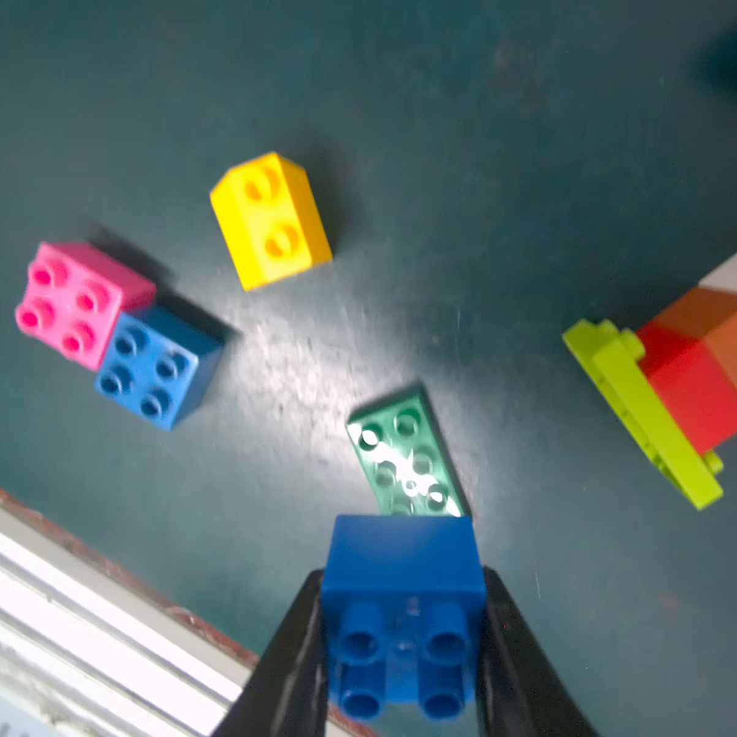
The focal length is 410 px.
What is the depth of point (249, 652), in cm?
20.8
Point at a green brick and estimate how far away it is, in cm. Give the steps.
Pixel: (392, 431)
Edges: (368, 481), (442, 452)
Size in the image = √((442 - 368)² + (481 - 452)²) = 79 px
Physical size ≈ 3.3 cm
Distance = focal length × physical size / size in the image = 410 × 3.3 / 79 = 17.1 cm
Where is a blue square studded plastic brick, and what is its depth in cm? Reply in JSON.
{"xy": [159, 359], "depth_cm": 15.1}
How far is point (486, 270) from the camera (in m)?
0.157
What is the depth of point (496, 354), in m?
0.164
